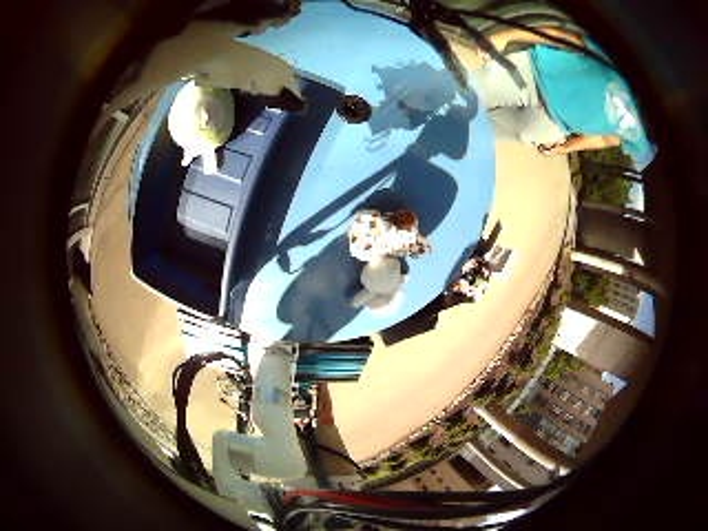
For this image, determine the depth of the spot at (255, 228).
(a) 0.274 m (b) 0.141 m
(a) 0.274 m
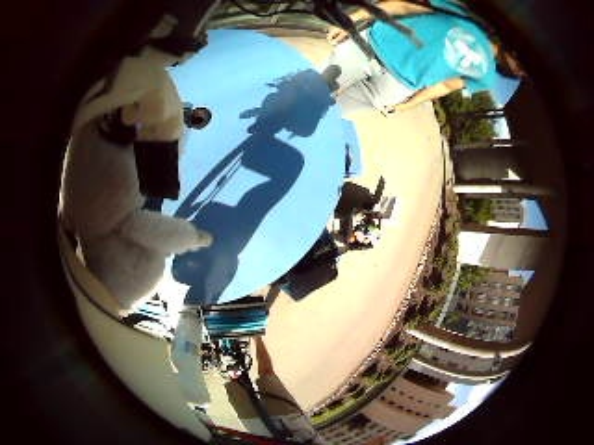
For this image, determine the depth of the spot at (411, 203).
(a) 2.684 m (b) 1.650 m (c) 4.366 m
(a) 2.684 m
